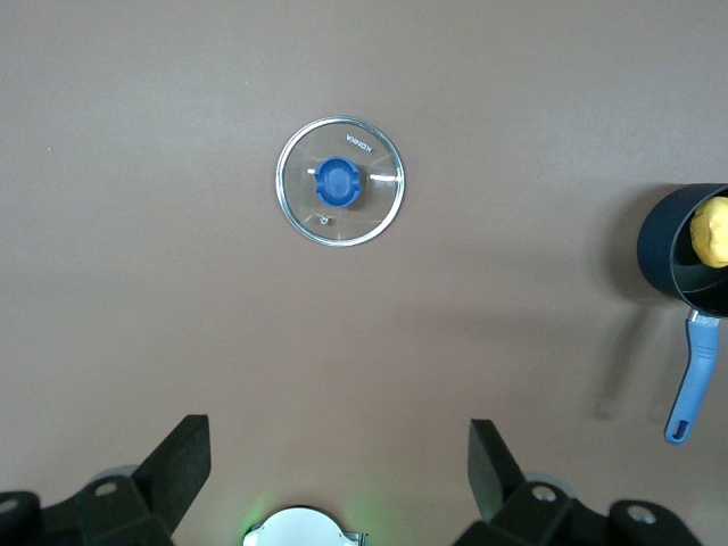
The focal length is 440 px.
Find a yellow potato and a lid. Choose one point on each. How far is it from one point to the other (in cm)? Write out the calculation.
Yellow potato: at (709, 224), depth ≈ 55.1 cm
Lid: at (339, 175), depth ≈ 54.1 cm
Difference across the image ≈ 46.9 cm
Depth difference = 55.1 - 54.1 = 1.0 cm
Distance = sqrt(difference across the image^2 + depth difference^2) = sqrt(46.9^2 + 1.0^2) = 46.9 cm
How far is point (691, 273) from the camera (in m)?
0.61
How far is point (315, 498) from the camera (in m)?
0.70
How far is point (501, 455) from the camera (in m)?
0.12
